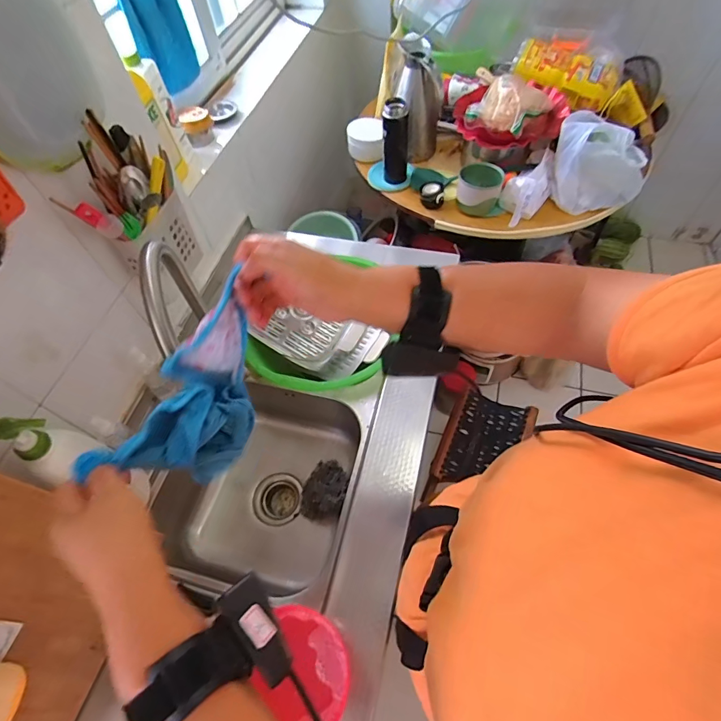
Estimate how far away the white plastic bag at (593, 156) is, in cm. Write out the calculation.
Edges: (580, 110), (580, 214)
Actual span ≈ 23.0 cm
Span in the image = 214 - 110 = 104 px
Focal length ≈ 420 px
Depth = focal length · actual span / span in the image = 420 · 23.0 / 104 = 92.9 cm
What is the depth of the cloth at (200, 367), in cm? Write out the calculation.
Edges: (240, 269), (71, 477)
Actual span ≈ 27.2 cm
Span in the image = √((240 - 71)² + (477 - 269)²) = 268 px
Depth = focal length · actual span / span in the image = 420 · 27.2 / 268 = 42.6 cm
